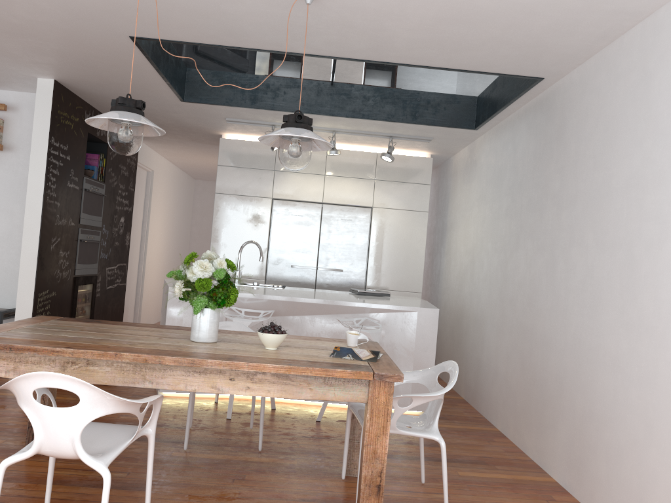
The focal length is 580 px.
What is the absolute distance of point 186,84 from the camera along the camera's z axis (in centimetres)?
523

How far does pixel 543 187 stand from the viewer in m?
3.98

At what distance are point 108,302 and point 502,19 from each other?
17.7 feet

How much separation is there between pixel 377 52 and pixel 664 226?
1.96m

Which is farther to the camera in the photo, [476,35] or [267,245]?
[267,245]

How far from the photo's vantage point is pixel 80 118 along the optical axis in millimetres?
5490

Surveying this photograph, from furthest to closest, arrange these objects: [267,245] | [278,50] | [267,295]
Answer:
[267,245] > [267,295] > [278,50]

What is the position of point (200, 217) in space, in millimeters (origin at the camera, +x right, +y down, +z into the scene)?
(-2548, -651, 10995)

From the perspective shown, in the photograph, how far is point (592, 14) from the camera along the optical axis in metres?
2.88

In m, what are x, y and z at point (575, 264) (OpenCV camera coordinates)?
(1.41, 0.08, 3.40)

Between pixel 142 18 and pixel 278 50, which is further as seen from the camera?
pixel 278 50

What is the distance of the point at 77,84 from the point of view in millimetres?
4997

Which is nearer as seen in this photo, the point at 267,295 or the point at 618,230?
the point at 618,230

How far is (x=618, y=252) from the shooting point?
2942 mm

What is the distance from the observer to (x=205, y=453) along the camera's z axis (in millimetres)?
3378

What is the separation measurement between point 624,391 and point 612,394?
115 millimetres

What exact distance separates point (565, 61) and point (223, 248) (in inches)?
161

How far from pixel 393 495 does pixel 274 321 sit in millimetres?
1956

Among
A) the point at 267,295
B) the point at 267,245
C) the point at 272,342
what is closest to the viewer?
the point at 272,342

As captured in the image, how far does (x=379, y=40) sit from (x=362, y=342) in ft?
5.83

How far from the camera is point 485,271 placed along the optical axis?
5119 mm

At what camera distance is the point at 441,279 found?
672 cm

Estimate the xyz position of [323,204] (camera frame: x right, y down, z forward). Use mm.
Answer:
(-136, -535, 6543)
